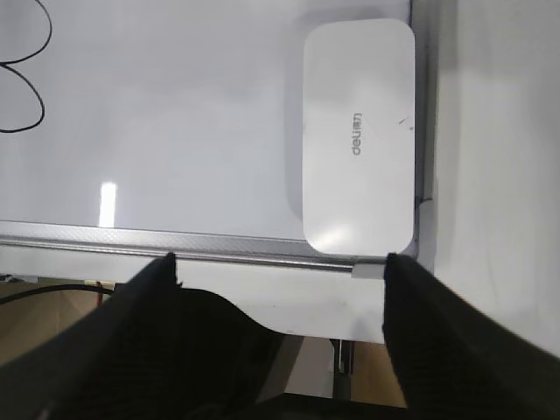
Okay, point (520, 247) versus point (390, 290): which one's closer to the camera? Point (390, 290)
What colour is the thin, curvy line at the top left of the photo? Black.
From this vantage point, how far off is the eraser seen at (359, 136) (m)? 0.237 m
Let me know the depth of point (3, 173). (in m) 0.319 m
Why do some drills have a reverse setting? It lets the drill turn the other way, so it can take screws out or free a stuck bit.
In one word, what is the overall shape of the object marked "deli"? Rectangular
Depth difference? point (93, 114) vs. point (396, 99). (in m) 0.071 m
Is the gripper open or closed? It is open.
